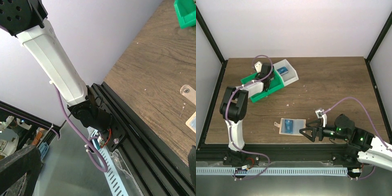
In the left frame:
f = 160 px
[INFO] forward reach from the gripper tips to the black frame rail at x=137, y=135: 26.0 cm
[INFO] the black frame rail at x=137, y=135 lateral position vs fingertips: Right by 6.1 cm
